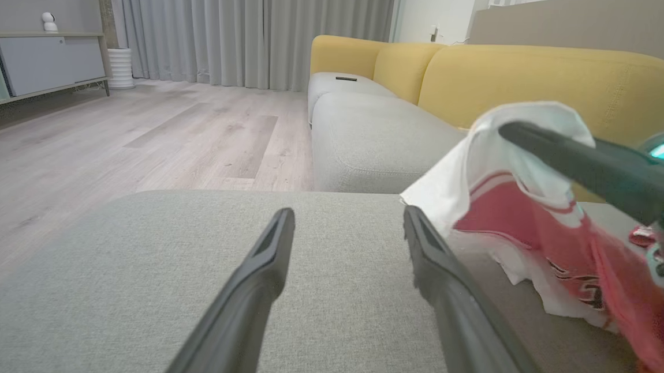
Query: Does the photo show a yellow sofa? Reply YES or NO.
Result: YES.
